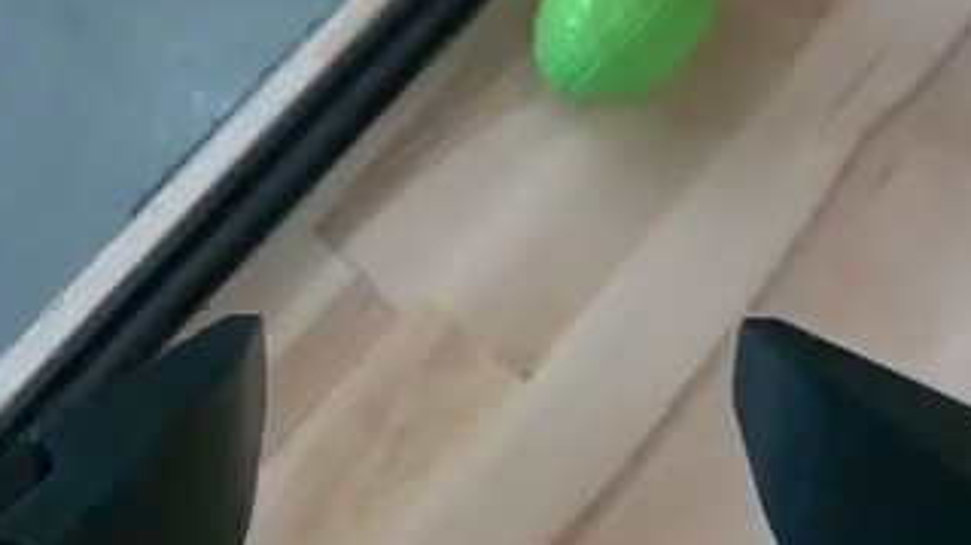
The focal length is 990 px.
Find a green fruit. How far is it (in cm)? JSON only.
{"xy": [631, 4], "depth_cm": 29.4}
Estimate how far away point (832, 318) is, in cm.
29.7
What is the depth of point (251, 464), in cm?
10.0
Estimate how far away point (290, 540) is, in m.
0.30
